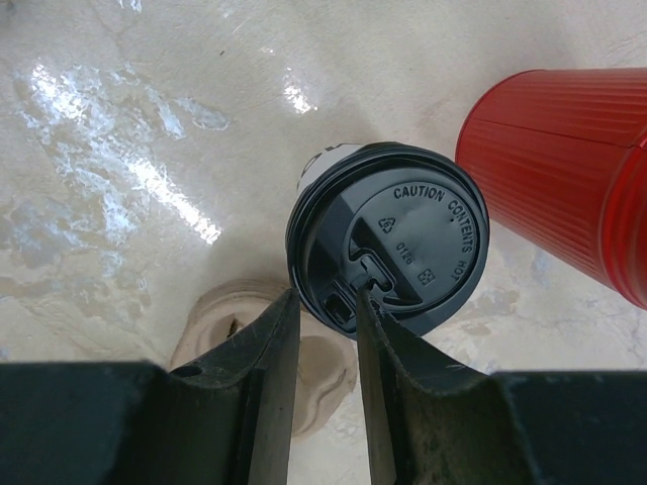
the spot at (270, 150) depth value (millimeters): 254
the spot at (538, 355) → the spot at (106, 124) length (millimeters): 387
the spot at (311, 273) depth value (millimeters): 158
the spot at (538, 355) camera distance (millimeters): 362
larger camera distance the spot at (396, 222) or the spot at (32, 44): spot at (32, 44)
